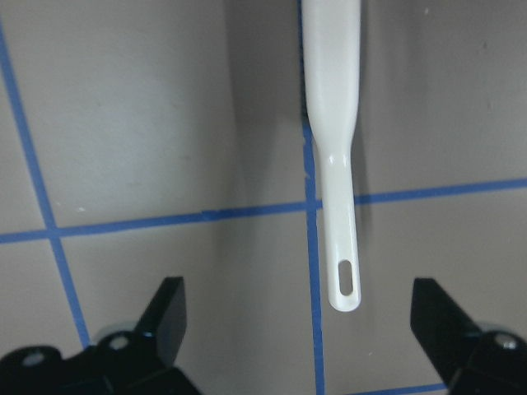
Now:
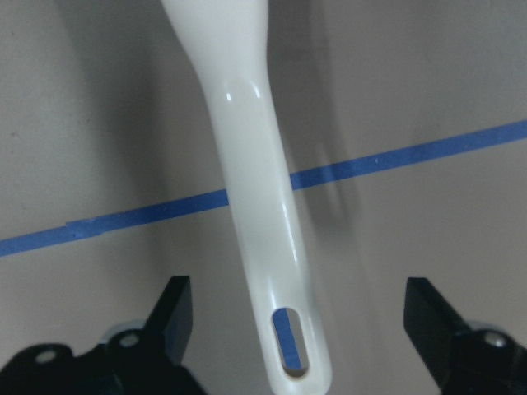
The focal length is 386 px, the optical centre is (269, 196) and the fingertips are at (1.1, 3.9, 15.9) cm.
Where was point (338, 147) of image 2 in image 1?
[365, 186]
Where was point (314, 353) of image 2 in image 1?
[355, 284]
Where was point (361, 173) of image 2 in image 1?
[376, 202]
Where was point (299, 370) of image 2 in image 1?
[346, 292]
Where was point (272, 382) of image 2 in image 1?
[332, 297]
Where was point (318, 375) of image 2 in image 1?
[355, 296]
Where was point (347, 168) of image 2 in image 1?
[369, 198]
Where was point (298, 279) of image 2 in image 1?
[352, 247]
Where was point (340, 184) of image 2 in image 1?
[363, 207]
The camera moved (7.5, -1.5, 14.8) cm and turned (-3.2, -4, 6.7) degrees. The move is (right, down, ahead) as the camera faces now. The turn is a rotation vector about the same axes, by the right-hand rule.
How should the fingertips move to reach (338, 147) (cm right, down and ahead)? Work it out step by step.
Same point in image 1: (365, 186)
Lens distortion: small
Corrected for the turn = (365, 186) rotated by (3.2, 4, -6.7) degrees = (391, 151)
Disparity in x = 391 − 338 = 53 px
Pixels from centre = 391 − 269 = 122 px
Depth = (focal length × move right − pixels from centre × move ahead) / disparity = (386 × 7.5 − 122 × 14.8) / 53 = (2895 − 1805.6) / 53 = 1089.4 / 53 = 20.6 cm
Right of the camera = (x − centre x) × depth / focal length = (338 − 269) × 20.6 / 386 = 3.7 cm
Down from the camera = (y − centre y) × depth / focal length = (147 − 196) × 20.6 / 386 = -2.6 cm
Offset = (right, down, depth) − fingertips = (3.7, -2.6, 20.6) − (1.1, 3.9, 15.9) = (2.6, -6.5, 4.7) cm
Between the fingers? no
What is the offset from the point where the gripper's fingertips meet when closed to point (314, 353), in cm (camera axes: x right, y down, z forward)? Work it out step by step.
Same point in image 1: (355, 284)
Lens distortion: small
Corrected for the turn = (355, 284) rotated by (3.2, 4, -6.7) degrees = (391, 251)
Disparity in y = 251 − 353 = -102 px
Pixels from centre = 251 − 196 = 55 px
Depth = (focal length × move down − pixels from centre × move ahead) / disparity = (386 × (-1.5) − 55 × 14.8) / (-102) = (-579 − 814) / (-102) = -1393 / (-102) = 13.7 cm
Right of the camera = (x − centre x) × depth / focal length = (314 − 269) × 13.7 / 386 = 1.6 cm
Down from the camera = (y − centre y) × depth / focal length = (353 − 196) × 13.7 / 386 = 5.6 cm
Offset = (right, down, depth) − fingertips = (1.6, 5.6, 13.7) − (1.1, 3.9, 15.9) = (0.5, 1.7, -2.2) cm
Between the fingers? maybe
